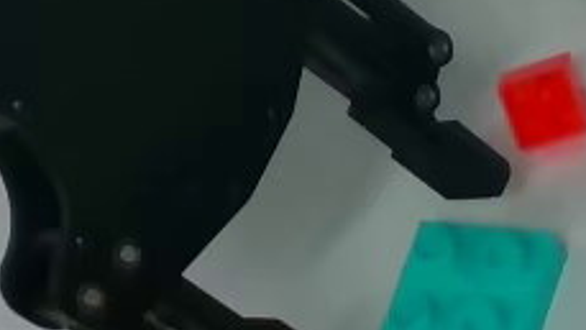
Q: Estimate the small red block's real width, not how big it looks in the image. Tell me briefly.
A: 1.7 cm wide.
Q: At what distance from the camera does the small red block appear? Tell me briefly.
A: It's 32.8 cm away.
